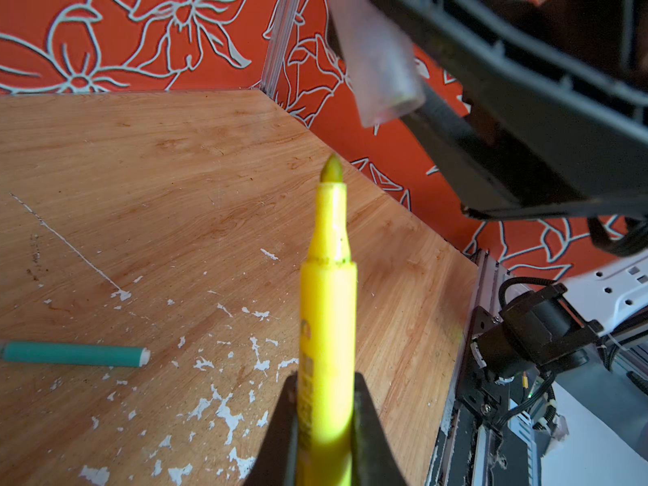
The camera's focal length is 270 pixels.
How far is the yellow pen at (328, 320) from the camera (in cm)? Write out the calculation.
Physical size ~ 1.4 cm
Edge pixels: (300, 320), (355, 321)
Size in the image = sqrt((355 - 300)**2 + (321 - 320)**2) = 55 px
Distance = focal length * physical size / size in the image = 270 * 1.4 / 55 = 6.9 cm
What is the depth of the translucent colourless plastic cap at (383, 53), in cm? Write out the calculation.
Physical size ~ 1.5 cm
Edge pixels: (346, 64), (412, 46)
Size in the image = sqrt((412 - 346)**2 + (64 - 46)**2) = 68 px
Distance = focal length * physical size / size in the image = 270 * 1.5 / 68 = 6.0 cm
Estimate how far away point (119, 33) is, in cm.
47.7
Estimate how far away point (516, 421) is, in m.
0.37
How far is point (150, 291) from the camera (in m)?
0.29
